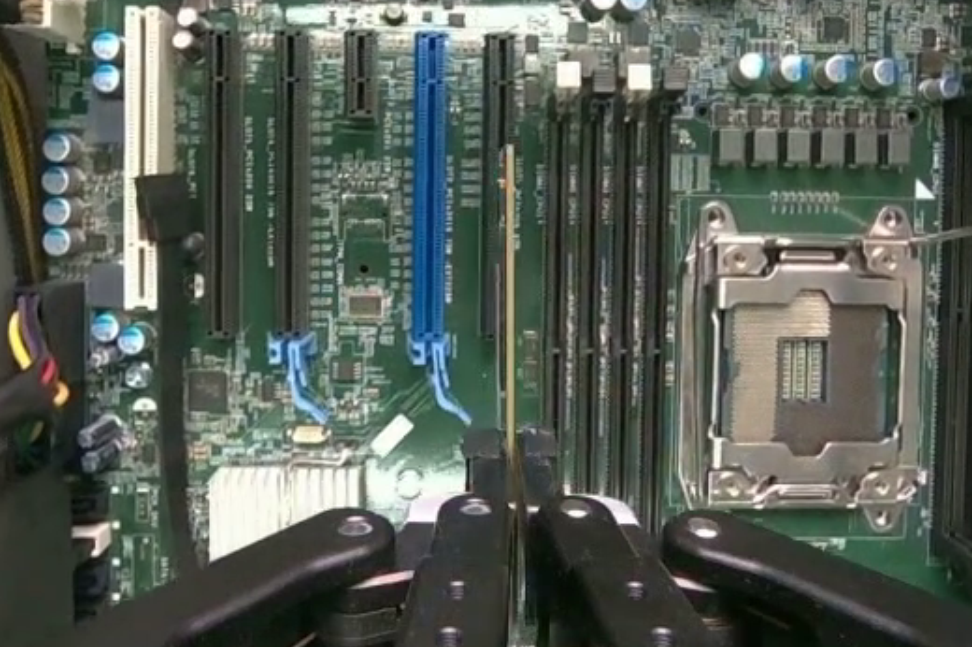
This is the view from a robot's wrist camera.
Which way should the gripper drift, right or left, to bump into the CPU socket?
Right.

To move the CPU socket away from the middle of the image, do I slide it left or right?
Right.

